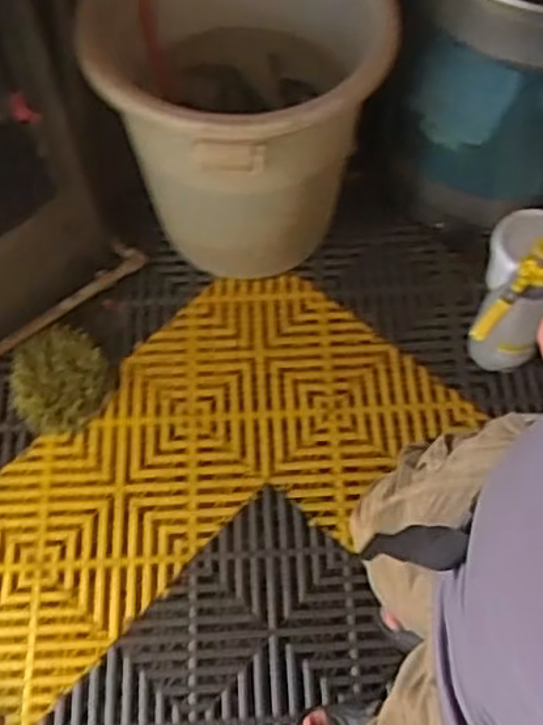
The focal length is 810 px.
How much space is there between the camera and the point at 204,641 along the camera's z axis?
1.410 meters

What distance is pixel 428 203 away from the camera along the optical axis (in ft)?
5.799

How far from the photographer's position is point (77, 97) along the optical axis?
153.8 cm

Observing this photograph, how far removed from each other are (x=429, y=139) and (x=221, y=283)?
21.06 inches

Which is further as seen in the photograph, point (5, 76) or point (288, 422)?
point (288, 422)

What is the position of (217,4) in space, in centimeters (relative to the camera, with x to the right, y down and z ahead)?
(-11.0, -73.6, 164.0)

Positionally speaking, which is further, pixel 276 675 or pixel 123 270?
pixel 123 270

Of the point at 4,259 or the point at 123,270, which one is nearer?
the point at 4,259

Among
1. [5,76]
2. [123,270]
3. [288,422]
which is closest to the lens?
[5,76]

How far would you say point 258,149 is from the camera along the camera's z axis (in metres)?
1.310

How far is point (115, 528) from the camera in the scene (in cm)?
151.9

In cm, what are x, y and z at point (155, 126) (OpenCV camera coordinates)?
(-19.2, -38.9, 131.8)

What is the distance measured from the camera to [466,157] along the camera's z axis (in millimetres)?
1608

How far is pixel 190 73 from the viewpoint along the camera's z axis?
5.590 feet

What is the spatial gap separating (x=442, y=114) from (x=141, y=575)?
1.044 meters

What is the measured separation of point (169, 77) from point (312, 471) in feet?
2.887

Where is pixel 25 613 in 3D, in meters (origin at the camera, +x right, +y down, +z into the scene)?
(-0.434, 0.441, 1.438)

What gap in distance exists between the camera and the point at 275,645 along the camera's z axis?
140.4 cm

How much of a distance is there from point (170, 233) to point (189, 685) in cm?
90.0

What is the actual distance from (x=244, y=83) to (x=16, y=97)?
55.5 centimetres

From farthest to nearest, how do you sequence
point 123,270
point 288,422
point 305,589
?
point 123,270, point 288,422, point 305,589

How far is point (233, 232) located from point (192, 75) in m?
0.383

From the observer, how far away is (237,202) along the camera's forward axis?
4.883ft
